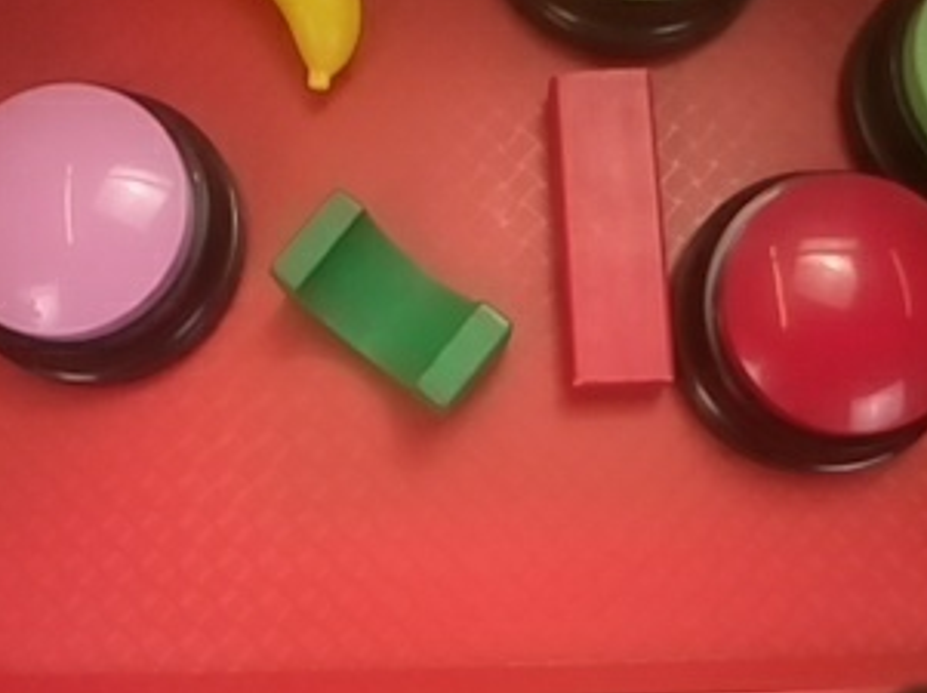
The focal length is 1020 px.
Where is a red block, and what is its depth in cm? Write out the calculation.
Position in the image: (614, 226)
Opposite edges: (602, 73), (623, 387)
Span in pixels = sqrt((623 - 602)^2 + (387 - 73)^2) = 315 px
Real span: about 9.0 cm
Depth = focal length * real span / span in pixels = 1020 * 9.0 / 315 = 29.1 cm
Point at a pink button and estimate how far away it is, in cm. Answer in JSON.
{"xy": [78, 220], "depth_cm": 26.5}
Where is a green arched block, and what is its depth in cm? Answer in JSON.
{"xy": [392, 297], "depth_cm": 28.2}
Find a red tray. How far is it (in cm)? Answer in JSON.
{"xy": [463, 629], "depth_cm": 29.2}
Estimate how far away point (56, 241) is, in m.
0.265
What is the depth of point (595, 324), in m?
0.283
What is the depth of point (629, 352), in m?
0.282
